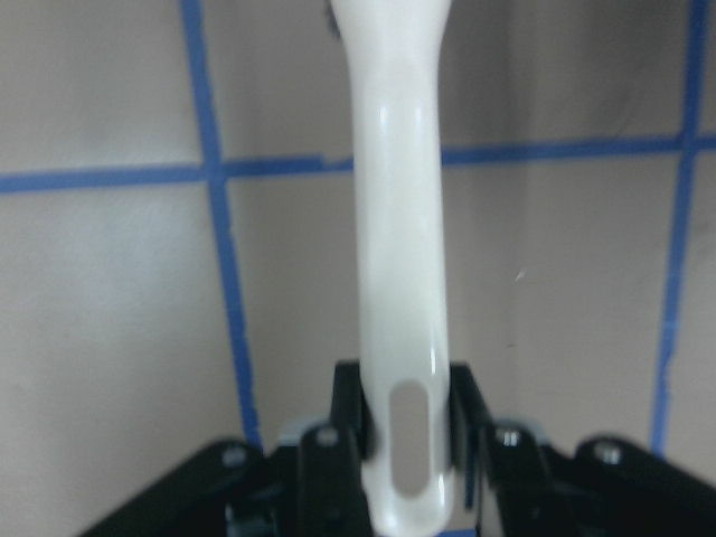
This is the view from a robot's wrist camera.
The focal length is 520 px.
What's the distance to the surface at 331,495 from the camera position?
8.5 centimetres.
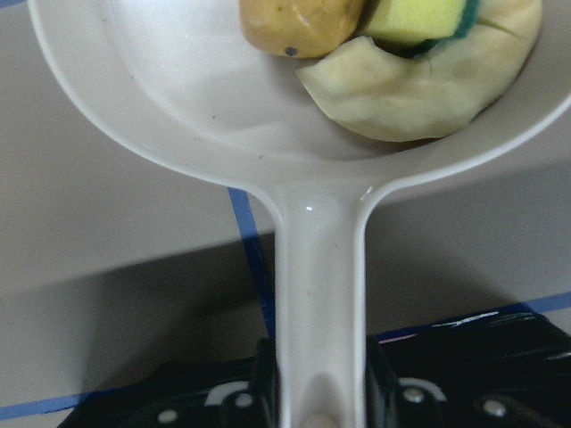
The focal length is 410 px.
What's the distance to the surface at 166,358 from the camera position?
25.9 centimetres.
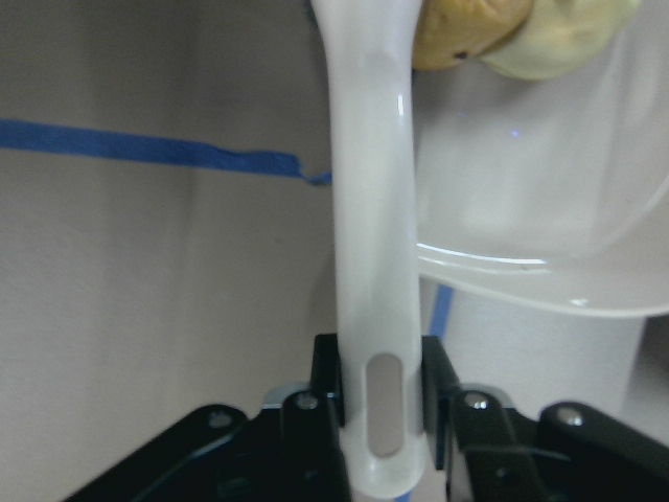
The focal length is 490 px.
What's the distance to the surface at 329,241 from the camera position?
21.8 centimetres.
